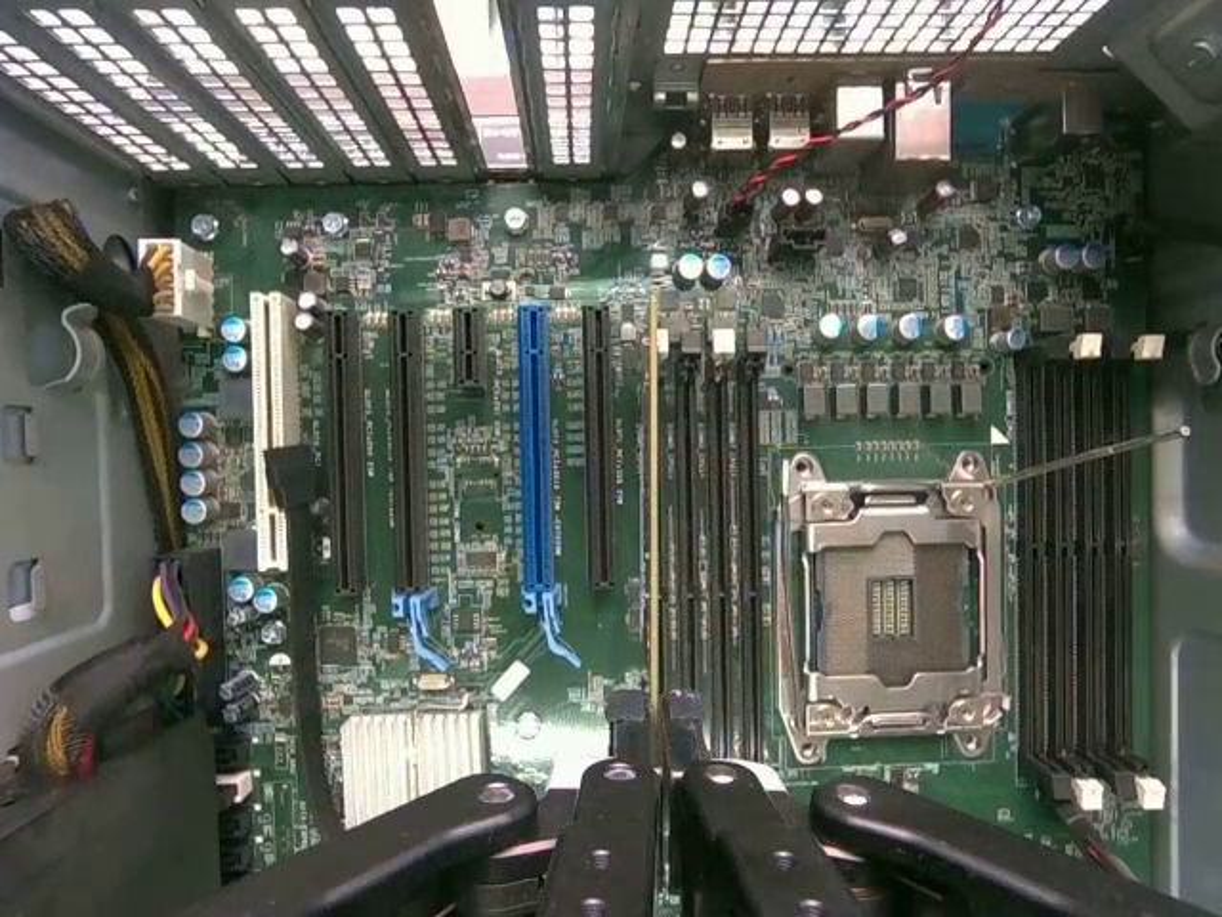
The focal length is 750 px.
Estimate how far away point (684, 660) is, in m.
0.246
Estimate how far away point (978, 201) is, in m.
0.249
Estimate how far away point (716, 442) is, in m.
0.246
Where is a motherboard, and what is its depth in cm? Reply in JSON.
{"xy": [778, 438], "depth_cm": 24.8}
